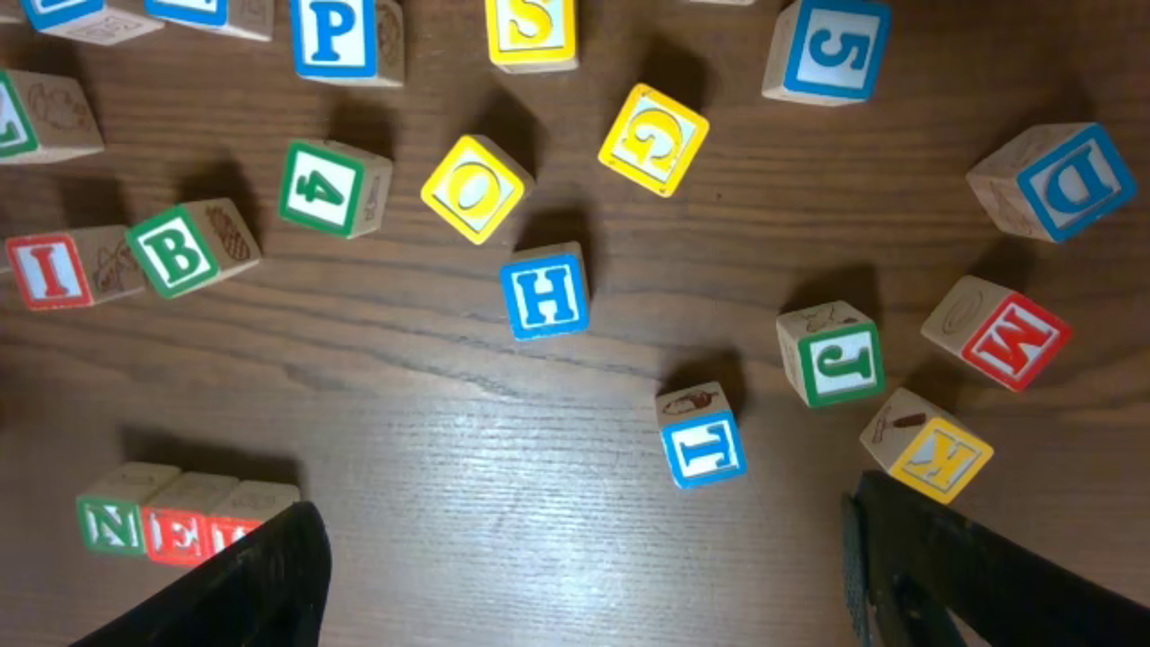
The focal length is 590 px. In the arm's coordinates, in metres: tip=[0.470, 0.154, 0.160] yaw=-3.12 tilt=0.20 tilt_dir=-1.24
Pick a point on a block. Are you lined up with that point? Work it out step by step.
Block: pixel (656, 135)
Spot straight below the gripper: (595, 312)
Gap right in the image ≈ 0.022 m
Gap up in the image ≈ 0.072 m
Image right, in the arm's axes = (cos(yaw), sin(yaw)) = (cos(-3.12), sin(-3.12)) = (-1.000, -0.022)
Image up, in the arm's axes = (-sin(yaw), cos(yaw)) = (0.022, -1.000)
Move = gap right · image right + gap up · image up = 0.022 · (-1.000, -0.022) + 0.072 · (0.022, -1.000) = (-0.020, -0.072) m
Goal = tip + move = (0.470, 0.154) + (-0.020, -0.072) = (0.450, 0.082) m
Distance to move = √((-0.020)² + (-0.072)²) = 0.075 m
Lined up (within 0.02 m)? 0.075 ≥ 0.02, so no
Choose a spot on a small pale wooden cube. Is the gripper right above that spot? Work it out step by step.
Small pale wooden cube: pixel (920, 443)
Spot straight below the gripper: (595, 312)
Gap right in the image ≈ 0.131 m
Gap up in the image ≈ -0.045 m
Image right, in the arm's axes = (cos(yaw), sin(yaw)) = (cos(-3.12), sin(-3.12)) = (-1.000, -0.022)
Image up, in the arm's axes = (-sin(yaw), cos(yaw)) = (0.022, -1.000)
Move = gap right · image right + gap up · image up = 0.131 · (-1.000, -0.022) + (-0.045) · (0.022, -1.000) = (-0.132, 0.042) m
Goal = tip + move = (0.470, 0.154) + (-0.132, 0.042) = (0.338, 0.196) m
Distance to move = √((-0.132)² + 0.042²) = 0.139 m
Lined up (within 0.02 m)? 0.139 ≥ 0.02, so no
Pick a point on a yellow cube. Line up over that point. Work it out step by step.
Yellow cube: pixel (477, 187)
Spot straight below the gripper: (595, 312)
Gap right in the image ≈ -0.044 m
Gap up in the image ≈ 0.053 m
Image right, in the arm's axes = (cos(yaw), sin(yaw)) = (cos(-3.12), sin(-3.12)) = (-1.000, -0.022)
Image up, in the arm's axes = (-sin(yaw), cos(yaw)) = (0.022, -1.000)
Move = gap right · image right + gap up · image up = -0.044 · (-1.000, -0.022) + 0.053 · (0.022, -1.000) = (0.045, -0.052) m
Goal = tip + move = (0.470, 0.154) + (0.045, -0.052) = (0.515, 0.102) m
Distance to move = √(0.045² + (-0.052)²) = 0.069 m
Lined up before the move (within 0.02 m)? 0.069 ≥ 0.02, so no
